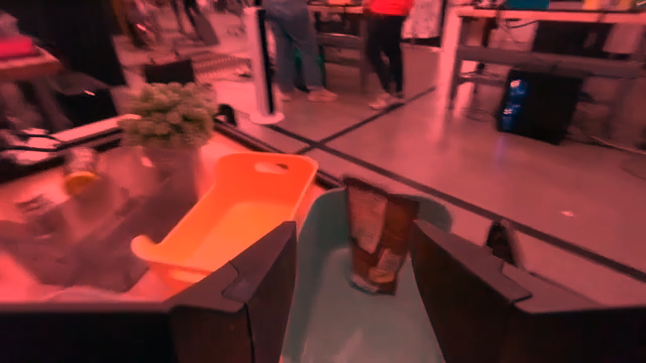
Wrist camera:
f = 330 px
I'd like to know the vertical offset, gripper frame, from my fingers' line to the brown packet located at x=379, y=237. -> down: 0.11 m
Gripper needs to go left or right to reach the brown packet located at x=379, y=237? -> right
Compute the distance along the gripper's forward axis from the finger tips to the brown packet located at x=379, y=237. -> 0.18 m
